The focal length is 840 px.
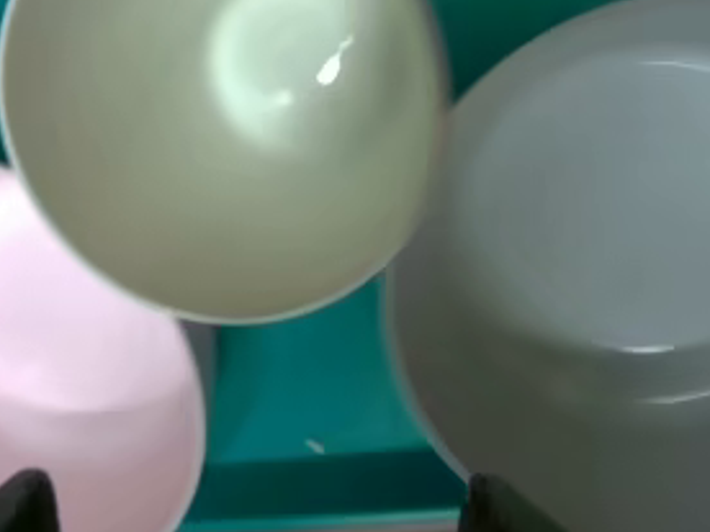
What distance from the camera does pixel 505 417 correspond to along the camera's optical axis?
20.9 centimetres

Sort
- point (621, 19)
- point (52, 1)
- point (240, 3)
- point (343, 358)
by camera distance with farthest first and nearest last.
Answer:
1. point (343, 358)
2. point (240, 3)
3. point (621, 19)
4. point (52, 1)

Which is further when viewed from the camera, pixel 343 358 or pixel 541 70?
pixel 343 358

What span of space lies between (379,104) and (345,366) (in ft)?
0.26

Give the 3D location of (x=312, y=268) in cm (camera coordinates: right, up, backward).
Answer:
(-0.8, 0.0, -14.6)

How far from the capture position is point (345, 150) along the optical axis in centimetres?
20.3

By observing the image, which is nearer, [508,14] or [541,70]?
[541,70]

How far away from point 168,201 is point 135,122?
0.056 feet

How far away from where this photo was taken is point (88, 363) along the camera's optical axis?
0.25m

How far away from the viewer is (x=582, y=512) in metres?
0.20

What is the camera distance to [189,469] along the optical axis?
0.21 metres

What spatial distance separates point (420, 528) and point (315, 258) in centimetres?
13.6

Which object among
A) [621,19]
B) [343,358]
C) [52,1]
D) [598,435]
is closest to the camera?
[52,1]

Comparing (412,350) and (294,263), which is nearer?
(294,263)

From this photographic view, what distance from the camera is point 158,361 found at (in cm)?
24.6

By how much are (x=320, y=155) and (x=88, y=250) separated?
76 mm

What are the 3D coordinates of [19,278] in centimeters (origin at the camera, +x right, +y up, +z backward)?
(-10.2, -0.4, -24.5)

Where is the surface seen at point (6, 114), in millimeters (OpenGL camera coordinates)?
(-61, 27, -139)

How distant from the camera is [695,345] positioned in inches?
8.66

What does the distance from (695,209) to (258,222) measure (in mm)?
110

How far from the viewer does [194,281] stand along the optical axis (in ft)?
0.49

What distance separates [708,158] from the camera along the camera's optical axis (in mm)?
205
